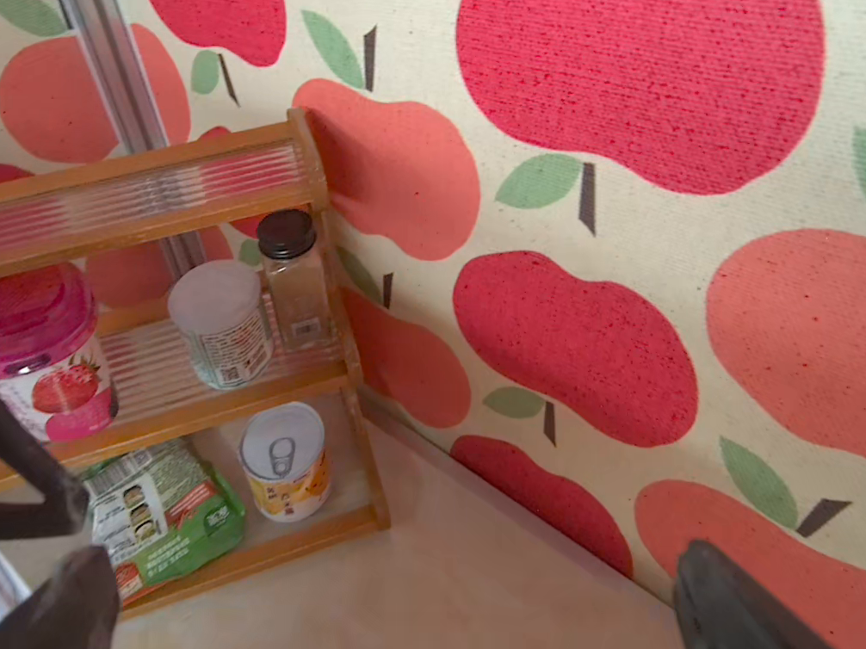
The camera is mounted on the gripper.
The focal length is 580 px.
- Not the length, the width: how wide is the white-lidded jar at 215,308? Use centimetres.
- approximately 6.1 centimetres
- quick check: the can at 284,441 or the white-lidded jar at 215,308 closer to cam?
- the white-lidded jar
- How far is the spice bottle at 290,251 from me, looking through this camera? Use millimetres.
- approximately 425 millimetres
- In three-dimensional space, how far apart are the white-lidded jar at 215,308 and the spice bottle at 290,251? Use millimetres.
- approximately 69 millimetres
